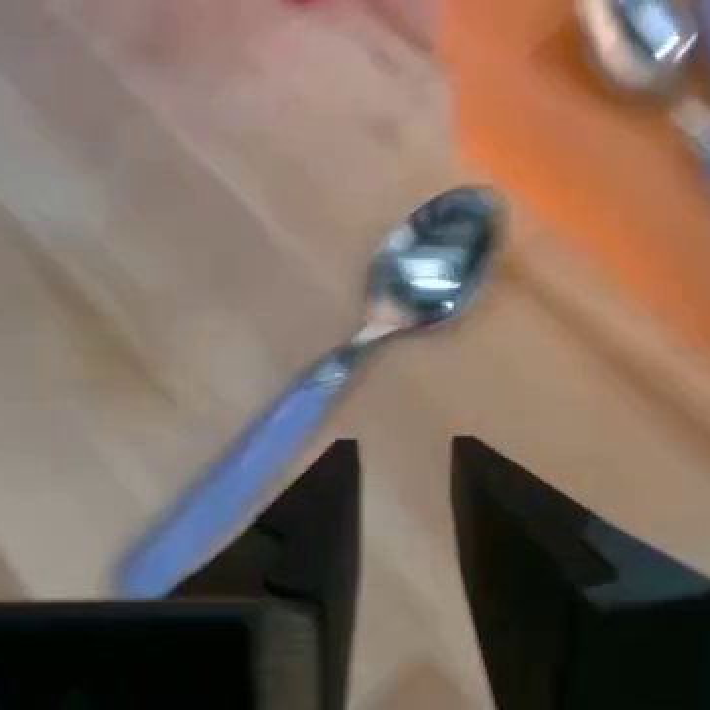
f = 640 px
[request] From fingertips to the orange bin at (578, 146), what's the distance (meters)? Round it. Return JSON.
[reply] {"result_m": 0.16}
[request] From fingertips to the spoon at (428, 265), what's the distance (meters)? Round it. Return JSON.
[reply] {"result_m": 0.12}
